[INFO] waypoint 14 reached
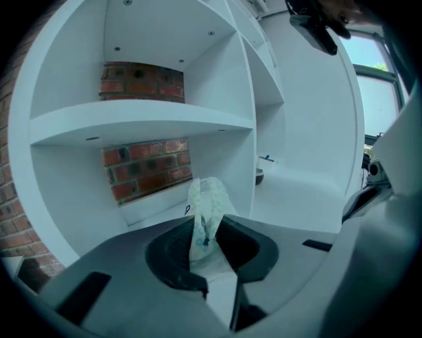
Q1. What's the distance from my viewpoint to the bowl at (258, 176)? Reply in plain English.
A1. I'd say 46.1 centimeters.

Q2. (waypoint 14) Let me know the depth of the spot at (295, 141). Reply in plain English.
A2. About 61.8 centimeters.

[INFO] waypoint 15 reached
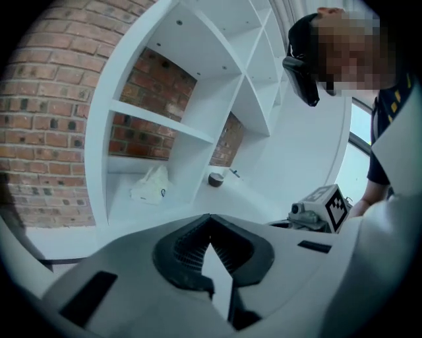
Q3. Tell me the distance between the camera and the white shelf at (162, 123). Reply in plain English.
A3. 17.9 centimeters from the camera.

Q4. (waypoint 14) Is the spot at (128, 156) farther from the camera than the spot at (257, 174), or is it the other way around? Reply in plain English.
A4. The spot at (257, 174) is more distant.

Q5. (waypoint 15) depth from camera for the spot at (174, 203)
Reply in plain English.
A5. It's 33.0 centimeters away.

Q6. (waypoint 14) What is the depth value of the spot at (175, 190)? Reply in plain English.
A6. About 33.4 centimeters.

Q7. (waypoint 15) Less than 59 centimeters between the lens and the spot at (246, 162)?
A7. nope

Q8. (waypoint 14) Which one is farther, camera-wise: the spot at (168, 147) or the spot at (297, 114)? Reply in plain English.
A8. That's the spot at (297, 114).

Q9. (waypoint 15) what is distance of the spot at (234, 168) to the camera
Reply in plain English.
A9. About 101.3 centimeters from the camera.

